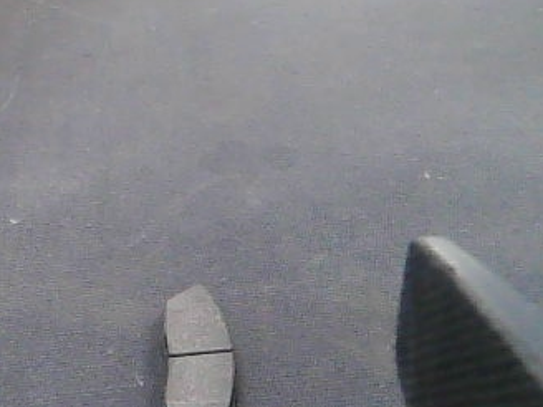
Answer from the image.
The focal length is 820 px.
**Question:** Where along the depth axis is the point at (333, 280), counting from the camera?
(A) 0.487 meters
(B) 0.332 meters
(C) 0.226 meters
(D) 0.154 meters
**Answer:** A

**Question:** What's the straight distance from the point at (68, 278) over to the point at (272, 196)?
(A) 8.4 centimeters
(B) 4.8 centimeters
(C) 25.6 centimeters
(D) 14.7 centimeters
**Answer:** D

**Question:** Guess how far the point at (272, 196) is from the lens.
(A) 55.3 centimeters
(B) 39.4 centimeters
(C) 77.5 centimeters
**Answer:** A

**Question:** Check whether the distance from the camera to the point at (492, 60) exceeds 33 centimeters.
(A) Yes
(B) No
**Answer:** A

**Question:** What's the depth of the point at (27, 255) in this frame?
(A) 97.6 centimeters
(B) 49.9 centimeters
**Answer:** B

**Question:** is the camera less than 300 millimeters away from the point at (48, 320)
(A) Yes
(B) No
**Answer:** B

